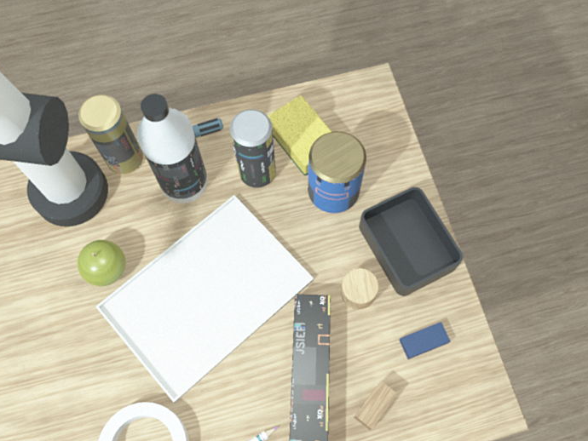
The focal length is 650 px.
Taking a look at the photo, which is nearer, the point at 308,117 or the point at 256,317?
the point at 256,317

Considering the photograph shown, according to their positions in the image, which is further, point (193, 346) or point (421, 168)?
point (421, 168)

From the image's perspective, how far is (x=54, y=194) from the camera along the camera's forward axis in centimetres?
85.7

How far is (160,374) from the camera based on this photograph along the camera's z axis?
0.832 m

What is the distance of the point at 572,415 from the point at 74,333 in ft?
4.422

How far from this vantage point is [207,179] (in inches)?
36.64

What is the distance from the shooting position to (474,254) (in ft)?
6.023

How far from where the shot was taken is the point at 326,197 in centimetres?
86.1

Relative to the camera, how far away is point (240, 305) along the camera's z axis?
0.864m

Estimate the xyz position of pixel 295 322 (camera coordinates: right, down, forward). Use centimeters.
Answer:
(0.2, 12.9, 82.1)

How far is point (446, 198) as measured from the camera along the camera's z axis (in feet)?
6.233

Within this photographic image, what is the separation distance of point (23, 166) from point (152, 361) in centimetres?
28.9

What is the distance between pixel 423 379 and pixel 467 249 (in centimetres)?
107.3

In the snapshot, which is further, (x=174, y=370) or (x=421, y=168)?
(x=421, y=168)

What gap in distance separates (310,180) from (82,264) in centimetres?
31.4

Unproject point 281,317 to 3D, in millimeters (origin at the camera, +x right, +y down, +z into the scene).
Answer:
(-16, 129, 860)

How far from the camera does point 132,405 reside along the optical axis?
0.798 meters
